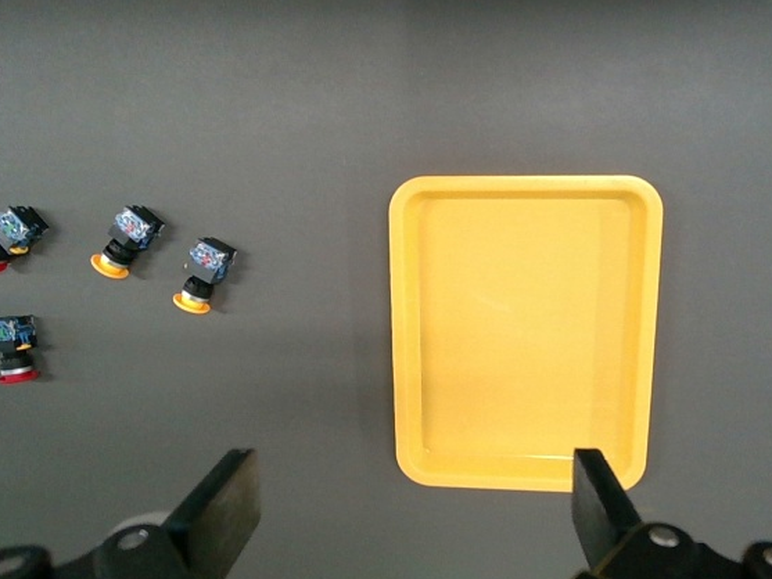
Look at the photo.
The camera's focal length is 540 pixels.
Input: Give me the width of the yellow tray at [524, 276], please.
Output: 26.6 cm
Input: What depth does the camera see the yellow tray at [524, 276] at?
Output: 56.2 cm
